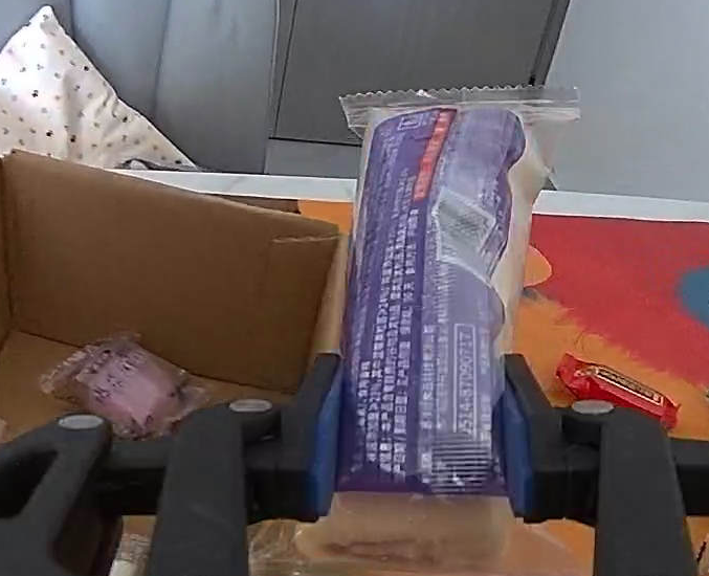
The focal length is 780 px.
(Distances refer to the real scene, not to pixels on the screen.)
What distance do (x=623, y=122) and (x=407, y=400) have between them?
1628mm

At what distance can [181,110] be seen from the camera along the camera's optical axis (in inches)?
34.39

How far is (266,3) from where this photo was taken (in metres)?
0.829

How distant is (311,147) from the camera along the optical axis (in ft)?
6.612

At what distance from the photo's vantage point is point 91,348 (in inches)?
12.26

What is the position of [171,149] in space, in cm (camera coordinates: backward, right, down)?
(-85.1, -20.7, -15.2)

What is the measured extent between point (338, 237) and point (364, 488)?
7.08 inches

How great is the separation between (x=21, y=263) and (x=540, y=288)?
29.5 cm

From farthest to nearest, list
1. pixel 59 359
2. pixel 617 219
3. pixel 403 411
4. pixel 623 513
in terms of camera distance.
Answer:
pixel 617 219
pixel 59 359
pixel 403 411
pixel 623 513

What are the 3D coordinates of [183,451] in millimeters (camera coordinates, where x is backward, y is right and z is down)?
(-92, -21, 20)

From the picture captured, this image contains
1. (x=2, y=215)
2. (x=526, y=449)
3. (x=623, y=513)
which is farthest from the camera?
(x=2, y=215)

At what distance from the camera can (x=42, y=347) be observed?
1.106 feet

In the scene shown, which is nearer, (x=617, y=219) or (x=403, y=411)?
(x=403, y=411)

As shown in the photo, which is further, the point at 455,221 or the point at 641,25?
the point at 641,25

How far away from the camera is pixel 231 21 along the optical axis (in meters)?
0.834

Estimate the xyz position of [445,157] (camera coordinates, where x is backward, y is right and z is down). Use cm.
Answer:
(-16.1, 1.9, -2.7)

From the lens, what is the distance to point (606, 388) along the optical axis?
37.2 cm

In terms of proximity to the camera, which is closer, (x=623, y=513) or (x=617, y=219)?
(x=623, y=513)

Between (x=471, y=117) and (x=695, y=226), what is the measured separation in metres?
0.462

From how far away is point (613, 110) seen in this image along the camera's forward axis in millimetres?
1660

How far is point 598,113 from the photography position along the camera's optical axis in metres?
1.714

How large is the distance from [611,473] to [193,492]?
0.048 m

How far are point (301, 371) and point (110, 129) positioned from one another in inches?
22.05
